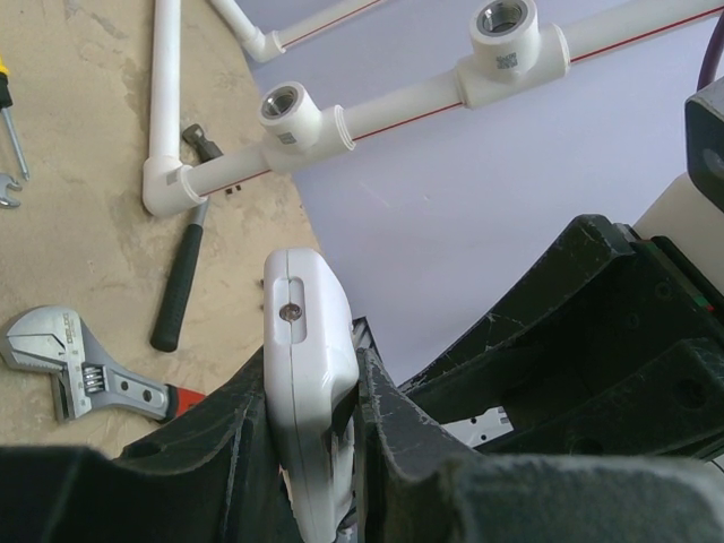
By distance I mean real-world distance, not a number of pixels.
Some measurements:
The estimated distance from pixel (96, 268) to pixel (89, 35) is 0.21 m.
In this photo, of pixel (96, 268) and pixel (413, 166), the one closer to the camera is pixel (96, 268).
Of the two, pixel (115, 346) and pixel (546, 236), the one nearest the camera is pixel (115, 346).
